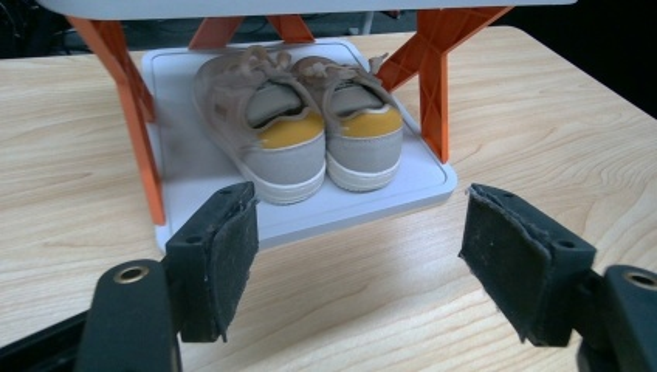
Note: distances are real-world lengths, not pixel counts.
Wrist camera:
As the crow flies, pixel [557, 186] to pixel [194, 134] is 33.8 cm.
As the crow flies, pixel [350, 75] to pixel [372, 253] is 13.8 cm.
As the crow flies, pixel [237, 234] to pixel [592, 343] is 7.6 cm.
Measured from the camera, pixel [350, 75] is 26.2 cm away.
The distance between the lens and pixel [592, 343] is 6.4 cm.
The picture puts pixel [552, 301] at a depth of 6.9 cm.
